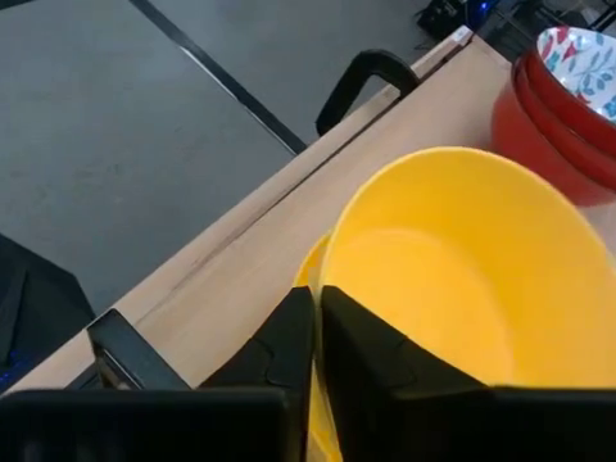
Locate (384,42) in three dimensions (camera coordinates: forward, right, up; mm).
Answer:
(2168, 388, 966)

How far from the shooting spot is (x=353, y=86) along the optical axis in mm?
570

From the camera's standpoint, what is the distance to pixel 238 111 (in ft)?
5.135

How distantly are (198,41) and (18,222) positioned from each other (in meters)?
1.007

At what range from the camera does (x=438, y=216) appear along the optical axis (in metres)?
0.158

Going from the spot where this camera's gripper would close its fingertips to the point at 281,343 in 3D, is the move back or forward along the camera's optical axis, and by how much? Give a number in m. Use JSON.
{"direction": "back", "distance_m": 0.038}

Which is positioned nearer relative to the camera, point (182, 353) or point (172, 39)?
point (182, 353)

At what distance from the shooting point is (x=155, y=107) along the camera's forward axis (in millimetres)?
1427

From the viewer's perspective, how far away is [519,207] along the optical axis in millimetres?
151

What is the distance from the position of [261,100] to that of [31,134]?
2.671 feet

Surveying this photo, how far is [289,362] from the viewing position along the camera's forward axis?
2.57 inches

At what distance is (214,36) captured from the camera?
5.611ft

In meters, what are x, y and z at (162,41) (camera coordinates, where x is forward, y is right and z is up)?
(1.583, -0.569, 0.737)

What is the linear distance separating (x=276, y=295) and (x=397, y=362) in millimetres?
131

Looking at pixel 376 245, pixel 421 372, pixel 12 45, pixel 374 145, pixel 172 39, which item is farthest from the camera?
pixel 172 39

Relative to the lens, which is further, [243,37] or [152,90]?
[243,37]

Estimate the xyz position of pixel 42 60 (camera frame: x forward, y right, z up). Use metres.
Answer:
(1.335, -0.892, 0.573)

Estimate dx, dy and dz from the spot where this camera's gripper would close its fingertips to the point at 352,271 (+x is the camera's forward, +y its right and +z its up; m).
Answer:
(0.039, 0.013, 0.006)

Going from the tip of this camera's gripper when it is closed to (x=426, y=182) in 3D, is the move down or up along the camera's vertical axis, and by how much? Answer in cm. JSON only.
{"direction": "up", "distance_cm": 3.7}

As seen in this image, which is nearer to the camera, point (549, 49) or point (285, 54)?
point (549, 49)

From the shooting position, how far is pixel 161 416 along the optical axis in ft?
0.112

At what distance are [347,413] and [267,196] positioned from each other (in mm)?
353

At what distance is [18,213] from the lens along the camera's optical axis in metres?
1.083

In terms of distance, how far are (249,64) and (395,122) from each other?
157.3 cm

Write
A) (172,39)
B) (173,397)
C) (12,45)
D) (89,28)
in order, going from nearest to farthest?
(173,397) → (12,45) → (89,28) → (172,39)

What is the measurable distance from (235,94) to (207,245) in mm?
1350

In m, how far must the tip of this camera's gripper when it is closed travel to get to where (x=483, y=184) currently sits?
0.078
